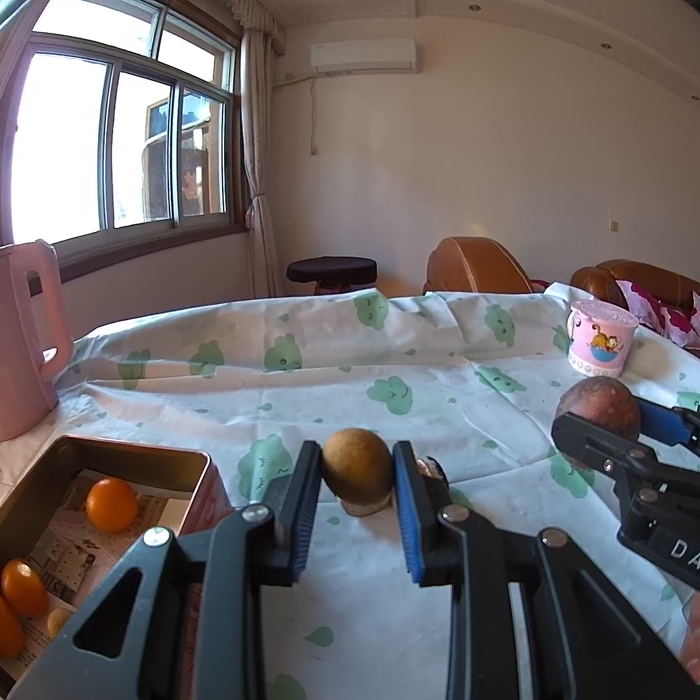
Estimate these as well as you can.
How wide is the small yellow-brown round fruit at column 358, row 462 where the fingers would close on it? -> 0.023m.
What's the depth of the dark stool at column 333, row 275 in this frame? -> 1.964m.
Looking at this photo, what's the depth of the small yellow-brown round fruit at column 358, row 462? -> 0.105m.
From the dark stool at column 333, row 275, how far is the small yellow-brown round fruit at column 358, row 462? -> 1.958m.
